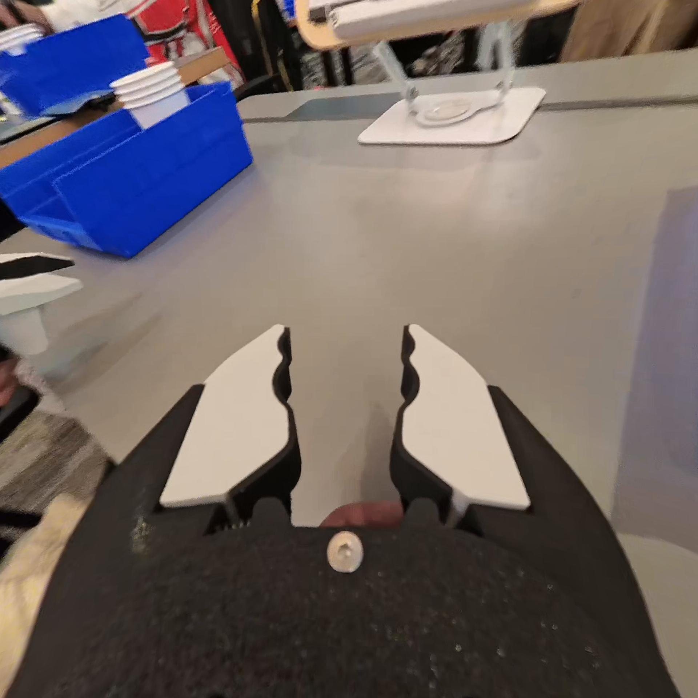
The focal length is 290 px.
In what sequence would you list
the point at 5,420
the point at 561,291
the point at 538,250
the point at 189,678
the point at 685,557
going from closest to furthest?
the point at 189,678 → the point at 685,557 → the point at 561,291 → the point at 538,250 → the point at 5,420

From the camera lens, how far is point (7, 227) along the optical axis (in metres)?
0.67

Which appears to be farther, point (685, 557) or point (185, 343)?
point (185, 343)

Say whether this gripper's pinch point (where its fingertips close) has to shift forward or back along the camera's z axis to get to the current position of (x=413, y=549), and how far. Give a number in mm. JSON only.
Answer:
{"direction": "back", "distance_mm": 94}

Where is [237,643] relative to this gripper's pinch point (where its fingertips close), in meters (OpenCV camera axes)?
(-0.014, 0.050, -0.104)

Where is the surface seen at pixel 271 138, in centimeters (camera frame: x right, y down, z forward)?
(-14.6, -39.8, 55.4)

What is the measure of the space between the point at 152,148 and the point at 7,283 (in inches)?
9.69

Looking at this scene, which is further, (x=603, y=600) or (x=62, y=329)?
(x=62, y=329)

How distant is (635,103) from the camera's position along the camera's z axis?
343 mm

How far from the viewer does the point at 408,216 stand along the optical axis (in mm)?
308

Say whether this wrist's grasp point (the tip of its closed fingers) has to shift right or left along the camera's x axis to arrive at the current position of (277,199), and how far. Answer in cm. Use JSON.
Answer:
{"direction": "left", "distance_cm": 9.6}

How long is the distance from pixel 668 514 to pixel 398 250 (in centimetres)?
24.3

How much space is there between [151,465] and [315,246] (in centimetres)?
28.1

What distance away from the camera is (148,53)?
0.73 m

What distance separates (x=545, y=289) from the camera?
0.22 metres

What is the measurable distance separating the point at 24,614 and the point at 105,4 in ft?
4.11

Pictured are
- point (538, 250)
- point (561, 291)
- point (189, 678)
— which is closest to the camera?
point (189, 678)

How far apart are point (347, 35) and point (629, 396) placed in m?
0.45

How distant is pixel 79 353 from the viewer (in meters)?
0.29

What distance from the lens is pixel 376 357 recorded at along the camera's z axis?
21.3cm

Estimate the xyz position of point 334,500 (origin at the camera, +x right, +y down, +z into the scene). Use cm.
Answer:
(-0.8, 8.4, 16.2)

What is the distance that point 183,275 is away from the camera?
335 mm

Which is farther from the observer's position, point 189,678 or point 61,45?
point 61,45

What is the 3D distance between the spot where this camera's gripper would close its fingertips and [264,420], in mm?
74

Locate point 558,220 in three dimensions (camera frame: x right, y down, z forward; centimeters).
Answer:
(18.3, -11.3, 25.6)

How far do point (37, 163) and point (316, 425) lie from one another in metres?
0.57

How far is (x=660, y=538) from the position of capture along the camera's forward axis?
0.13 meters
